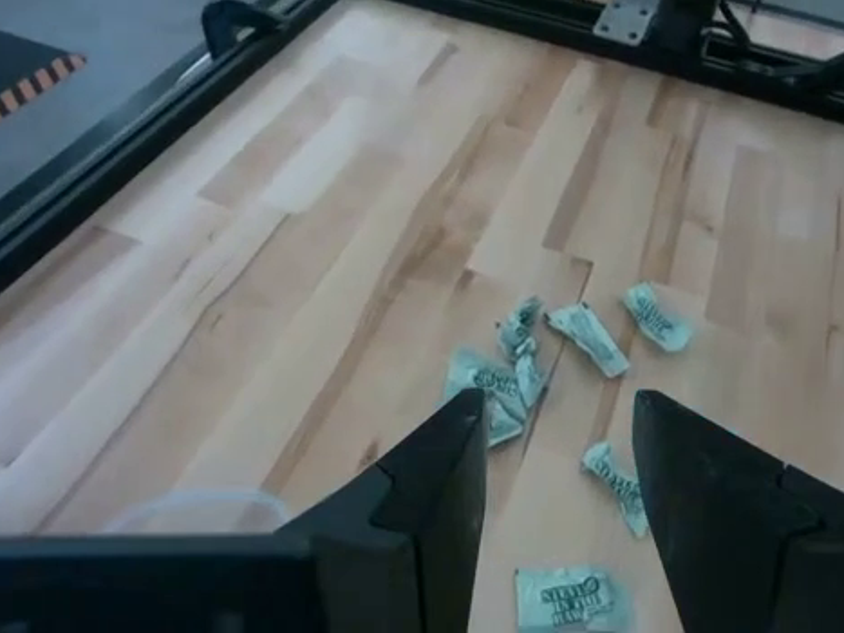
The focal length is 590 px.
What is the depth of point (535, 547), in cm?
31.8
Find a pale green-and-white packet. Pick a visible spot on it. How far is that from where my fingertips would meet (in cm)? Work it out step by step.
Where the fingertips would meet: at (563, 415), depth ≈ 11.0 cm
Pale green-and-white packet: at (573, 322), depth ≈ 40.2 cm
Ahead = object depth - fingertip depth = 40.2 - 11.0 = 29.2 cm
Right of the fingertips ≈ 3.4 cm
Down from the fingertips ≈ -1.2 cm
Total distance = sqrt(ahead^2 + right^2 + down^2) = sqrt(29.2^2 + 3.4^2 + (-1.2)^2) = 29.4 cm
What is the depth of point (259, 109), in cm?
51.7
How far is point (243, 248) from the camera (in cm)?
42.3
